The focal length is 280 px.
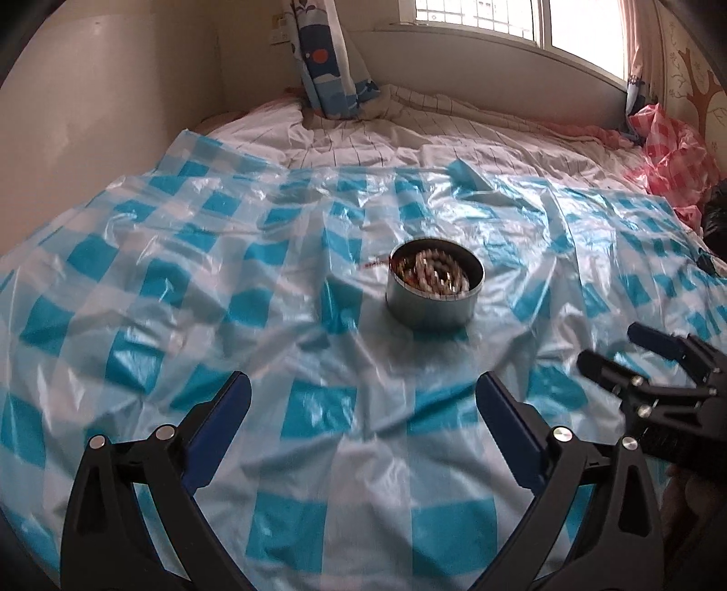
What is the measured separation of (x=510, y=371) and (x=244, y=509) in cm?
24.2

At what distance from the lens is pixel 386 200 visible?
47.1cm

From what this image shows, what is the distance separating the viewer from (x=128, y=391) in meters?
0.179

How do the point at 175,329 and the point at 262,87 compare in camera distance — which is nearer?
the point at 175,329

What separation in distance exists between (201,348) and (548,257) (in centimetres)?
43.0

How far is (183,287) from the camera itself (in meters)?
0.265

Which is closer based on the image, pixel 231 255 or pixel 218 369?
pixel 218 369

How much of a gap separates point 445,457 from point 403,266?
18.6 centimetres

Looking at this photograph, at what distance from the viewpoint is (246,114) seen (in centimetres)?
64.8

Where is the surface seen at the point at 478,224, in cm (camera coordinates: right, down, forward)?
(18.0, -11.1, 39.7)

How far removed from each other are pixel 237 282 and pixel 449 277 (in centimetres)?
24.0

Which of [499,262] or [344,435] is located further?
[499,262]

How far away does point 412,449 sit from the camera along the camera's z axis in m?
0.178

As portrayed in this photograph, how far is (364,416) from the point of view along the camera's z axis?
0.659 feet

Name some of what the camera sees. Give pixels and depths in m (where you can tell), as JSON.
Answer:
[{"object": "blue patterned curtain", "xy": [327, 68], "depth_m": 0.682}, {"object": "blue-and-white checked plastic sheet", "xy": [226, 291], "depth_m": 0.302}, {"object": "window", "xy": [581, 27]}, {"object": "bed", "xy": [454, 136]}]

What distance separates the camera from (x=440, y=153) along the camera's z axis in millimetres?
590

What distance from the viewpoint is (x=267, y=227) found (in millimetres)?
417

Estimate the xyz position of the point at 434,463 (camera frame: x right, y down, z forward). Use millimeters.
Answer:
(51, 117, 167)
